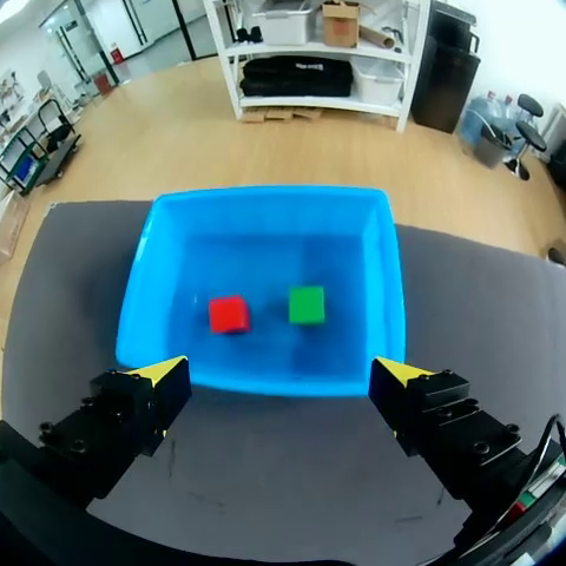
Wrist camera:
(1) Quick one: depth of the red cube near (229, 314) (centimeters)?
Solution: 21.8 centimeters.
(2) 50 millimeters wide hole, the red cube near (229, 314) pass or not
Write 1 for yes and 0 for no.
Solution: 1
